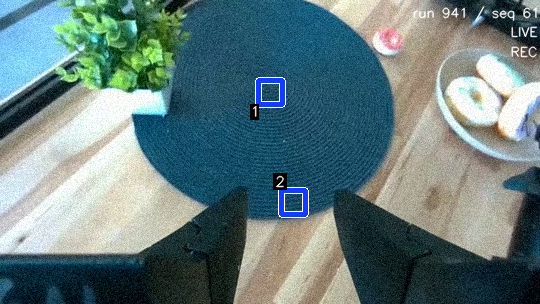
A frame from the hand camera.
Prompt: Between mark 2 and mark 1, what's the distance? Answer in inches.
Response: 6.3

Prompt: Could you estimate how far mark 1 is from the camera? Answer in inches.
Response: 15.5

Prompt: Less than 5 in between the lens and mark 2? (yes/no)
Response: No

